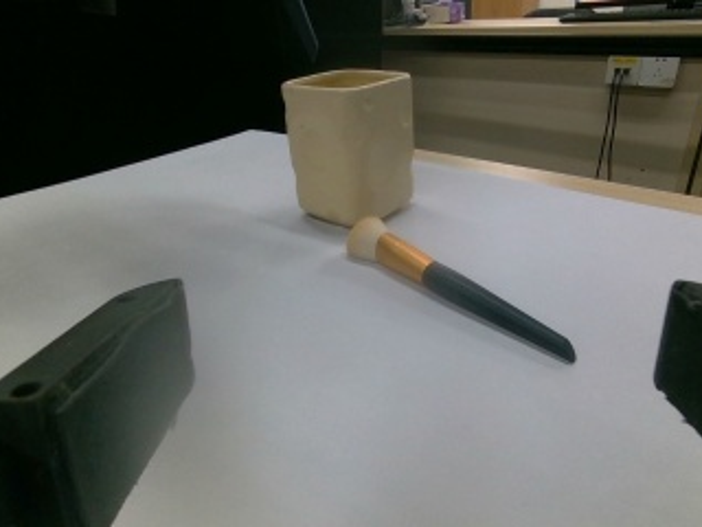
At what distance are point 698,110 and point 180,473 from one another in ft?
4.813

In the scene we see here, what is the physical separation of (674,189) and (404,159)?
4.175ft

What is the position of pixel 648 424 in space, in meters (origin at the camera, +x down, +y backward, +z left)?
(0.067, -0.189, -0.123)

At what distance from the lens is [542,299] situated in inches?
10.79

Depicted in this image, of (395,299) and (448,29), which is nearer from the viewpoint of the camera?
(395,299)

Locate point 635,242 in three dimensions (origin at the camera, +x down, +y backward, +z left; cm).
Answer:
(-1.5, -32.3, -20.0)

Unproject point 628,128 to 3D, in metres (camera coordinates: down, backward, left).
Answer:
(-0.384, -1.304, -0.790)

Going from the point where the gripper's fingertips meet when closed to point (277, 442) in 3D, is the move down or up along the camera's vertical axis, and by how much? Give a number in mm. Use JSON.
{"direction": "down", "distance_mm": 69}

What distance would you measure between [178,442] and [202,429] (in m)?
0.011

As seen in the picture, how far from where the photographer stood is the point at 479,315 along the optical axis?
262mm

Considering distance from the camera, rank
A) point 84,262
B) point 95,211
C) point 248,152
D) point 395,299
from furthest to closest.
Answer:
point 248,152, point 95,211, point 84,262, point 395,299

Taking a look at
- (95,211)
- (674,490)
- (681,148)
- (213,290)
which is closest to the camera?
(674,490)

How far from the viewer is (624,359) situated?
0.224 meters

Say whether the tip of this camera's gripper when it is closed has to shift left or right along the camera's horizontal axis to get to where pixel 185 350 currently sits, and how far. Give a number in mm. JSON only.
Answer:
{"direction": "left", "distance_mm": 44}

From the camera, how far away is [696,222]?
1.116ft

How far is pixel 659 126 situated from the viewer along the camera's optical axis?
4.107ft

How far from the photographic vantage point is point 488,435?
19.3 cm

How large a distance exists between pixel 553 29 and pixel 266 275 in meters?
1.047

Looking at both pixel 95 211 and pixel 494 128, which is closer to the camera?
pixel 95 211

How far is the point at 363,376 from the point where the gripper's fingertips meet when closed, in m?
0.130

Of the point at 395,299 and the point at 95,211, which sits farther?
the point at 95,211

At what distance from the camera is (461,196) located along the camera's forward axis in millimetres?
423

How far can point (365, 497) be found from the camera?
17.5 cm

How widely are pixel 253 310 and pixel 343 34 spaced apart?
3.733 feet

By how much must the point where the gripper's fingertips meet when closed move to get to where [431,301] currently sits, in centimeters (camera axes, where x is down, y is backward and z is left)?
(1.7, -17.2, -3.3)

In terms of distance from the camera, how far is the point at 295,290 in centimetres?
30.7

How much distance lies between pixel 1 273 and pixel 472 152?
1.528 meters
